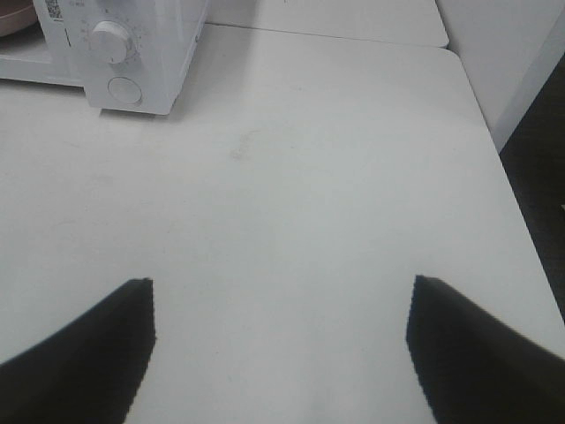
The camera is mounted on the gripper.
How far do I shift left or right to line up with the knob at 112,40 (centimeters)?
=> Left by 15.2cm
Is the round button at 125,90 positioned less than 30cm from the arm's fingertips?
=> No
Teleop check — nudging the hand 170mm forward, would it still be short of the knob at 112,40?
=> Yes
